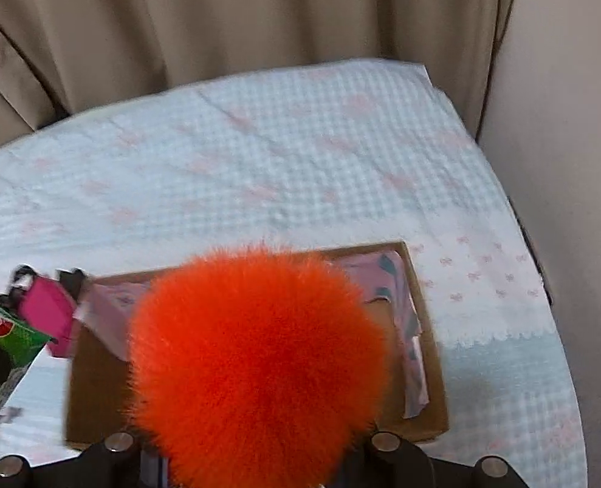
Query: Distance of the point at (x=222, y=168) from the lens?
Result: 51.8 centimeters.
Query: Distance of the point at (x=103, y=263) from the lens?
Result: 44.5 centimeters.
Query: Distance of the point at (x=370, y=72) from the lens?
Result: 58.0 centimeters.
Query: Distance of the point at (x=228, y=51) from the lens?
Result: 69.5 centimeters.
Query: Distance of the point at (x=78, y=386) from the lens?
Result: 26.6 centimeters.
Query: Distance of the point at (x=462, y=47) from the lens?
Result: 66.3 centimeters.
